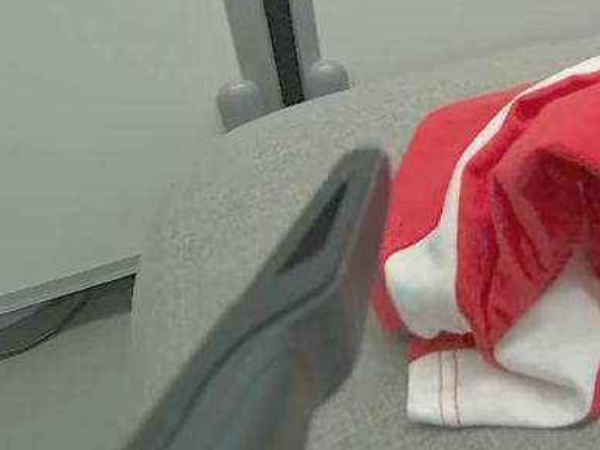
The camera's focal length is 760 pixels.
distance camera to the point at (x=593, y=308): 237 mm
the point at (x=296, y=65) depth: 744 mm
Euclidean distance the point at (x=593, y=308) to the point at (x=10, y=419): 669 mm
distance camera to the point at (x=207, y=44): 704 mm
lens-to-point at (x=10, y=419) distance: 797 mm
